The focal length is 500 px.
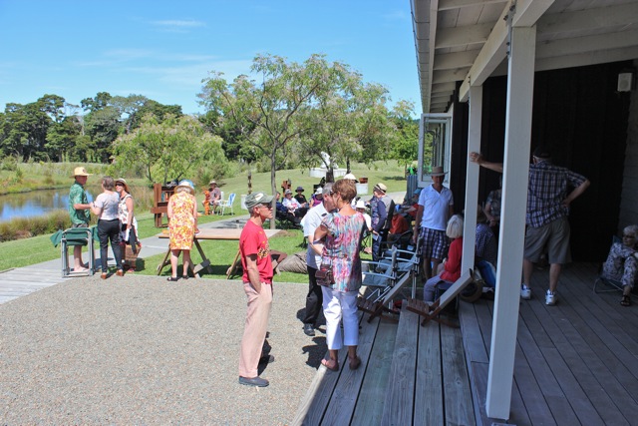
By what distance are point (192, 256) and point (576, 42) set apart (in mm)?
8384

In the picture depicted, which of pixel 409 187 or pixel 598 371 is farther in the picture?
pixel 409 187

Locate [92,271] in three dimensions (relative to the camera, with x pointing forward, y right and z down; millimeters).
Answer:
(8383, -3818, 990)

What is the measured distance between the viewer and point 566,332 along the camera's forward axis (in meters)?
3.99

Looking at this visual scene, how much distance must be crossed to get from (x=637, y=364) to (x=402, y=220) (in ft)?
16.8

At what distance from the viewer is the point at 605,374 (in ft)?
10.6

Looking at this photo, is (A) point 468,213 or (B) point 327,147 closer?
(A) point 468,213

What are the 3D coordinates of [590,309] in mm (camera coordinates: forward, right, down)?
(4543, 2478, 882)

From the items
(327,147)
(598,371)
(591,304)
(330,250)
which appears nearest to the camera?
(598,371)

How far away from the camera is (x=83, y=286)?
7.70 meters

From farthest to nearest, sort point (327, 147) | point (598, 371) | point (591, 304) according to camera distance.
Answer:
point (327, 147) > point (591, 304) > point (598, 371)

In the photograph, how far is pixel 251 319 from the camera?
4219 millimetres

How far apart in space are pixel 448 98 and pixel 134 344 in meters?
6.83

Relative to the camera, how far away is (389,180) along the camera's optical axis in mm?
37344

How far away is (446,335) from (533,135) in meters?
3.61

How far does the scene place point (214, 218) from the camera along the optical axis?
661 inches

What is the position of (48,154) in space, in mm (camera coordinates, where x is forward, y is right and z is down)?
(69938, -38012, -8260)

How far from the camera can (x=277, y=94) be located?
1198 centimetres

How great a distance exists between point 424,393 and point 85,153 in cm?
7514

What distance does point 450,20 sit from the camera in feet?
11.8

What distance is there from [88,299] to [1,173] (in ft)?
138

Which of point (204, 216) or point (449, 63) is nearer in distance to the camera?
point (449, 63)

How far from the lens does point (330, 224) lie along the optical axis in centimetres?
388
